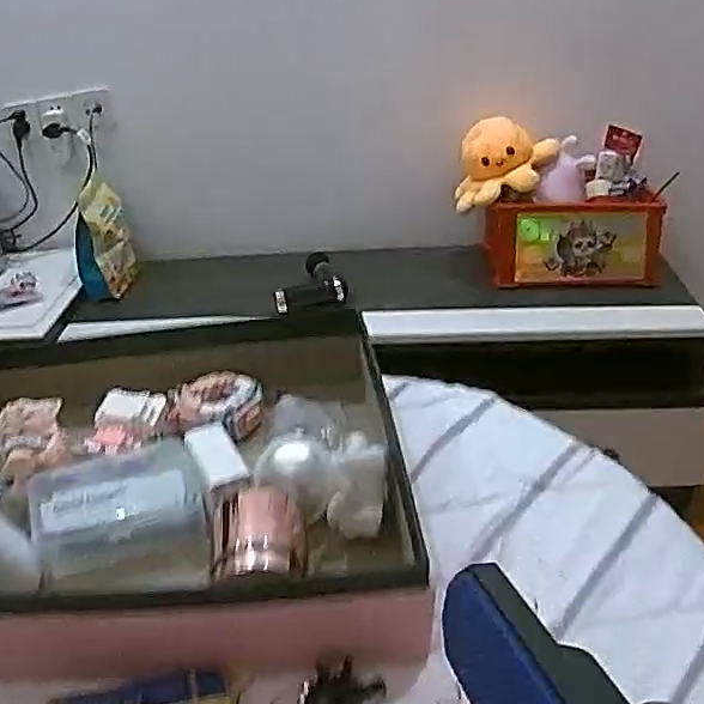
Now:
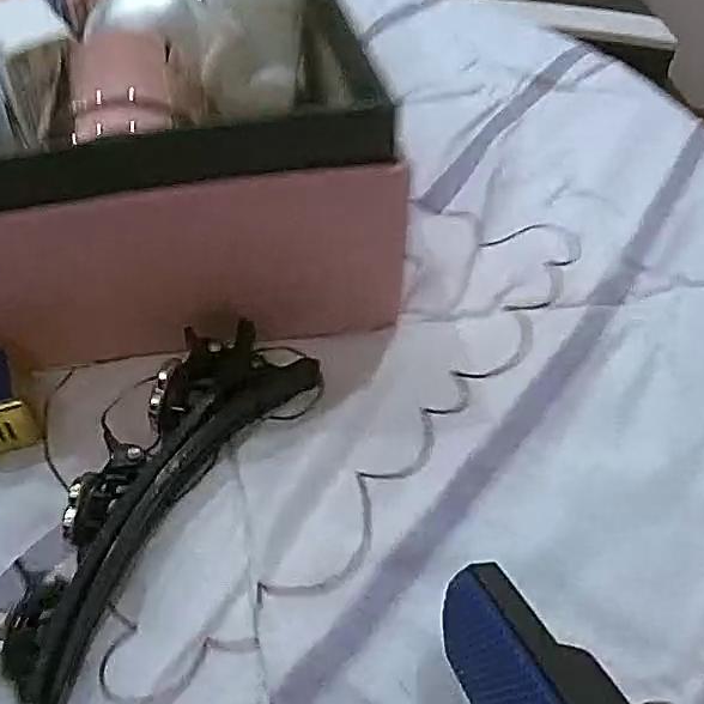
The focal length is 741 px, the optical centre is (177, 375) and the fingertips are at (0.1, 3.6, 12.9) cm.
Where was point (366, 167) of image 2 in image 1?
[412, 587]
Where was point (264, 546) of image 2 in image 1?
out of view
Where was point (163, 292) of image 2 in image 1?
[306, 645]
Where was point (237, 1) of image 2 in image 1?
[349, 466]
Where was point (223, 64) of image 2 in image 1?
[339, 506]
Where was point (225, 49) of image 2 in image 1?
[341, 499]
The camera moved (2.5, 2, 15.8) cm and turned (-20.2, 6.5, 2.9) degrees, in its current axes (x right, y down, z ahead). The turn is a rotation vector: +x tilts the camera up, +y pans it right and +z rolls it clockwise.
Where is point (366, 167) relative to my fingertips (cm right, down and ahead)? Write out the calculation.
Match in image 1: (412, 587)
Lens distortion: too large to triangulate
Depth by eye ≈ 13.7 cm
Right of the camera ≈ 3.7 cm
Down from the camera ≈ -4.1 cm
From the fingertips = (right, down, depth) - fingertips = (3.7, -4.1, 13.7) - (0.1, 3.6, 12.9) = (3.6, -7.7, 0.8) cm
Would closing now pinch that exact spot? no
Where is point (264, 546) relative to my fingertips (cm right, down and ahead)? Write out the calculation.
Match in image 1: out of view, so can't triangulate
Depth by eye ≈ 14.0 cm
Right of the camera = (x - centre x) · depth / focal length = (264 - 177) · 14.0 / 741 = 1.6 cm
Down from the camera = (y - centre y) · depth / focal length = (546 - 375) · 14.0 / 741 = 3.2 cm
From the fingertips = (right, down, depth) - fingertips = (1.6, 3.2, 14.0) - (0.1, 3.6, 12.9) = (1.5, -0.4, 1.1) cm
Would closing now pinch that exact spot? maybe
